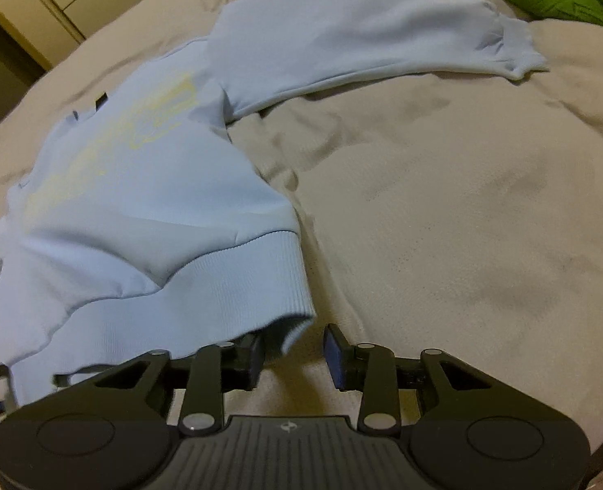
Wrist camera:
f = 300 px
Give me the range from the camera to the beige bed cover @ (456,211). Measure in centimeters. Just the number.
22
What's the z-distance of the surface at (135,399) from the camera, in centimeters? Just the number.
6
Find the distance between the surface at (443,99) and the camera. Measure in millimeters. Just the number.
263
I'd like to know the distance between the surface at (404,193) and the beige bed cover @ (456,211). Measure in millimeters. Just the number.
45
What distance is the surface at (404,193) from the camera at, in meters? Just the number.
0.23
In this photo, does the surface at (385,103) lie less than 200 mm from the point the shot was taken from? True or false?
false
